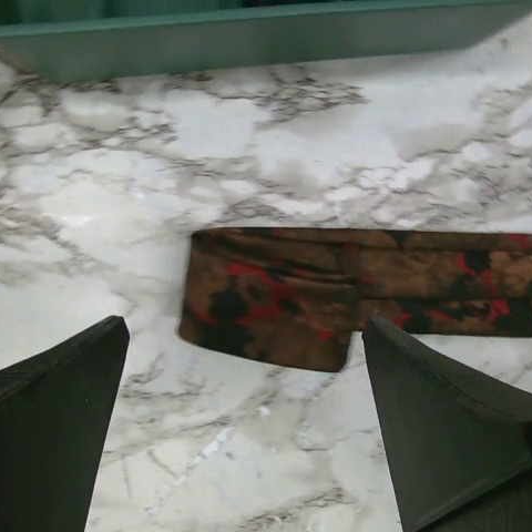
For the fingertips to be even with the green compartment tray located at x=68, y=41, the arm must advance 0.11 meters.
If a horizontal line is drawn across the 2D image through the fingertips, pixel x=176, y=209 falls above it.
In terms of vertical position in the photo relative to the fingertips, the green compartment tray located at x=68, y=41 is further up.
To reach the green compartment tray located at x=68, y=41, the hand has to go left.
